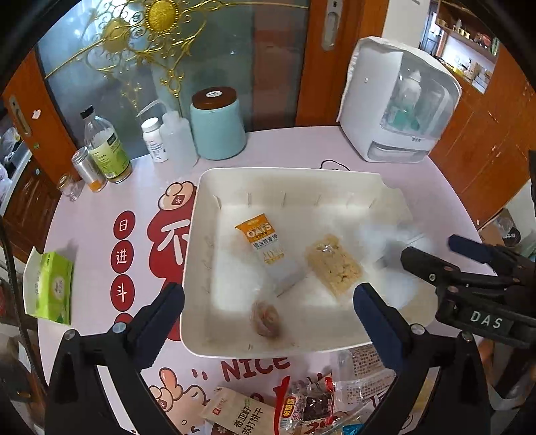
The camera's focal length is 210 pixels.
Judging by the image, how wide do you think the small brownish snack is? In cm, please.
around 3.8 cm

